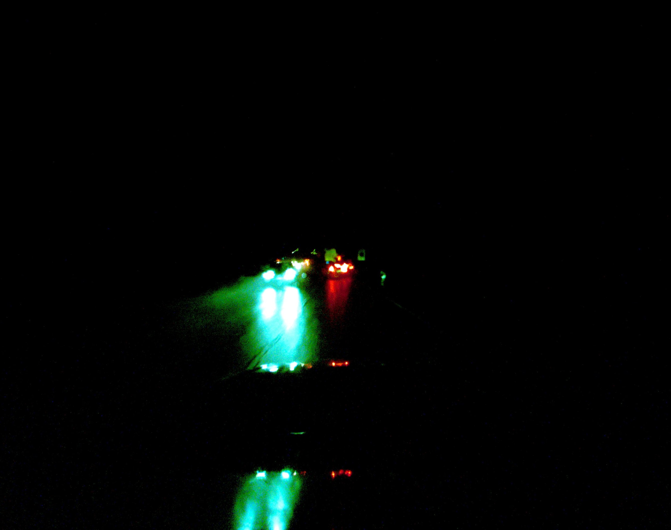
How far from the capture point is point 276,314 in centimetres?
776

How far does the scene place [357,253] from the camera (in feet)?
119

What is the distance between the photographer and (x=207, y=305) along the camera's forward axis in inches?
395

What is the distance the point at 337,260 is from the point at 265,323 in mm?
65556

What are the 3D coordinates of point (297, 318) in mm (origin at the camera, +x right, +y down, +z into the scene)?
(-1217, 1544, 7138)

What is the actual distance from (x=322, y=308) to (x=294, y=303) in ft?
5.52

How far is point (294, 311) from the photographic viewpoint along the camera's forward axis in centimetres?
815

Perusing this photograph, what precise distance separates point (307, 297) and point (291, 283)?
8.98 metres

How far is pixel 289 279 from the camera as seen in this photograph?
66.3 ft

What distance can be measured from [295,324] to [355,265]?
98.5 ft

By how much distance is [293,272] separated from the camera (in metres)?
20.4

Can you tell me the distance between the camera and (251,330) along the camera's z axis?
6.05 metres

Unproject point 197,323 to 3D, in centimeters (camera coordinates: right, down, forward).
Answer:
(-389, 162, 686)

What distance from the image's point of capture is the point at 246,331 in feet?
19.3

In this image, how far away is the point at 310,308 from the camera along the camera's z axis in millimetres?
8582

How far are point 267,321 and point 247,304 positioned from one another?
12.3 ft

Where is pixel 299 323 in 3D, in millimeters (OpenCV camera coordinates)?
(-1045, 1542, 6500)
